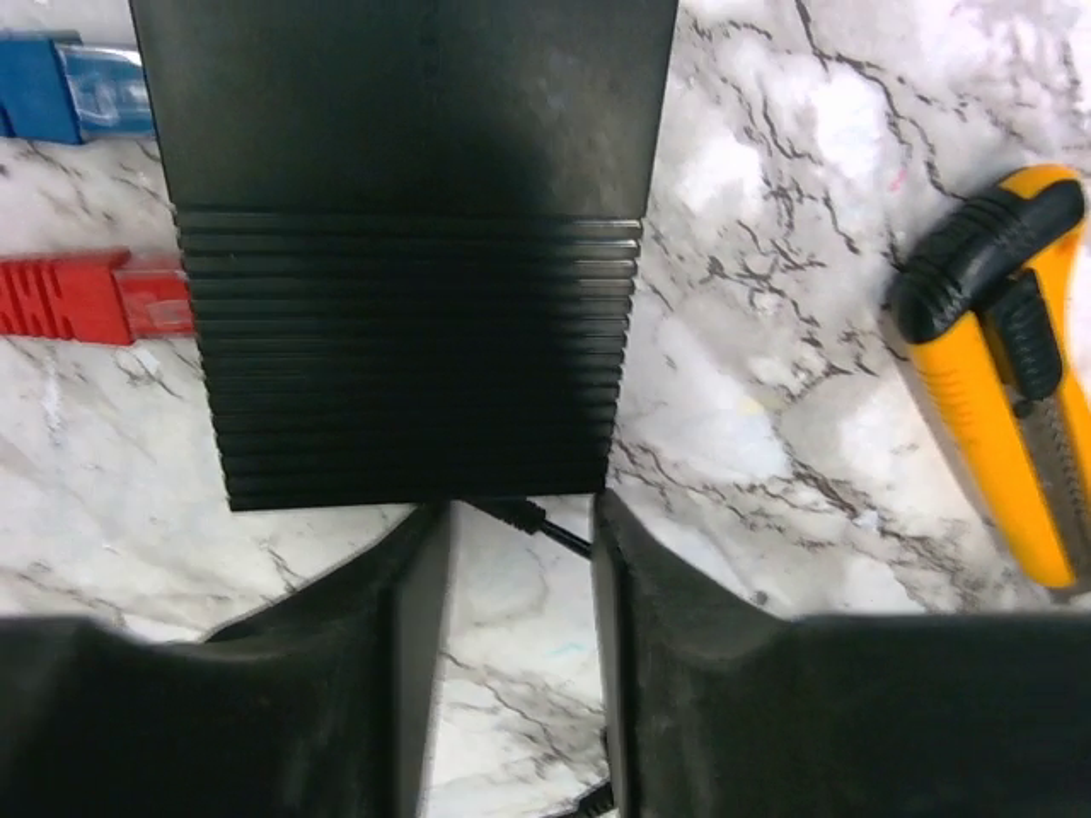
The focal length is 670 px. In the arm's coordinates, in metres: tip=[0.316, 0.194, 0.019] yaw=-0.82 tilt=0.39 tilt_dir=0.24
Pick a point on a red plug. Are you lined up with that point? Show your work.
Red plug: at (111, 297)
Spot straight below the gripper: (522, 495)
Offset right in the picture ≈ -0.063 m
Offset up in the picture ≈ 0.057 m
Picture right, in the arm's axes = (cos(yaw), sin(yaw)) = (cos(-0.82), sin(-0.82)) = (0.682, -0.731)
Picture up, in the arm's axes = (-sin(yaw), cos(yaw)) = (0.731, 0.682)
Move = offset right · picture right + offset up · picture up = -0.063 · (0.682, -0.731) + 0.057 · (0.731, 0.682) = (-0.001, 0.085) m
Target = tip + move = (0.316, 0.194) + (-0.001, 0.085) = (0.315, 0.279) m
Distance to move = √((-0.001)² + 0.085²) = 0.085 m
Lined up (within 0.02 m)? 0.085 ≥ 0.02, so no
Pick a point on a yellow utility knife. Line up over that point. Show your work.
Yellow utility knife: at (979, 293)
Spot straight below the gripper: (522, 495)
Offset right in the picture ≈ 0.090 m
Offset up in the picture ≈ 0.045 m
Picture right, in the arm's axes = (cos(yaw), sin(yaw)) = (cos(-0.82), sin(-0.82)) = (0.682, -0.731)
Picture up, in the arm's axes = (-sin(yaw), cos(yaw)) = (0.731, 0.682)
Move = offset right · picture right + offset up · picture up = 0.090 · (0.682, -0.731) + 0.045 · (0.731, 0.682) = (0.094, -0.035) m
Target = tip + move = (0.316, 0.194) + (0.094, -0.035) = (0.410, 0.159) m
Distance to move = √(0.094² + (-0.035)²) = 0.100 m
Lined up before the move (within 0.02 m)? 0.100 ≥ 0.02, so no
